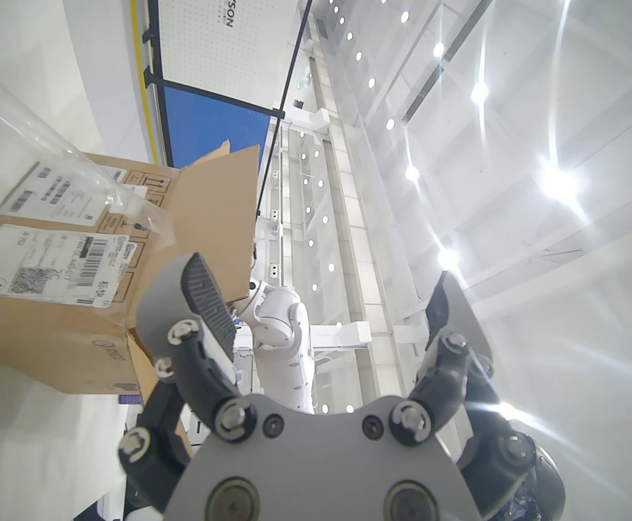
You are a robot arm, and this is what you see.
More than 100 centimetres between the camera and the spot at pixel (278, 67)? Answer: yes
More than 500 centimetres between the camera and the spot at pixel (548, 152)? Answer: no
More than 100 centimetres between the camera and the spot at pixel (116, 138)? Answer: yes
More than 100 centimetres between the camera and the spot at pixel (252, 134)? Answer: yes
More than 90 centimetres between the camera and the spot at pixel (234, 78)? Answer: yes
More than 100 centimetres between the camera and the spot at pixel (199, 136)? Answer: yes
